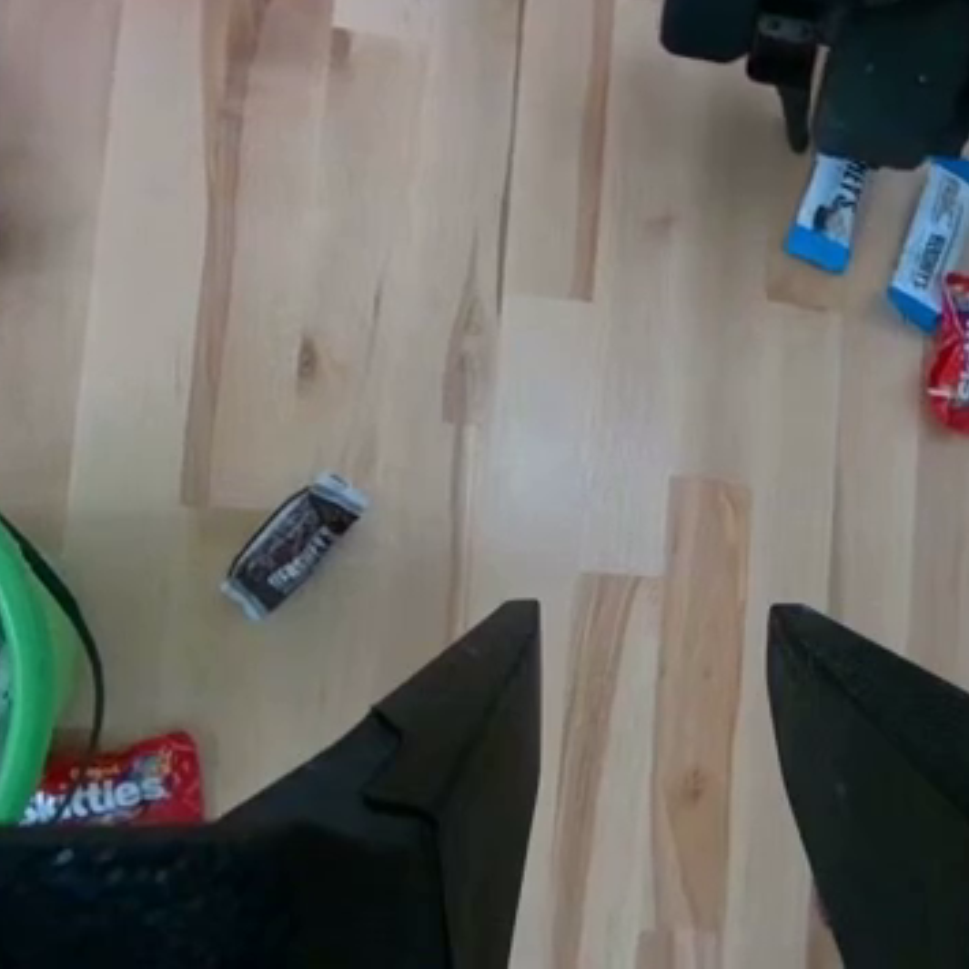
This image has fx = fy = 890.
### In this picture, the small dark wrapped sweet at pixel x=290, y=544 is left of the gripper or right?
Left

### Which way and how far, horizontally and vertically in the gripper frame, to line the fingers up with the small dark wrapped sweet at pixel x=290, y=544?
Left 0.132 m and down 0.095 m

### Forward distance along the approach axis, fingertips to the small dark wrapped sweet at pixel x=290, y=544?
0.244 m

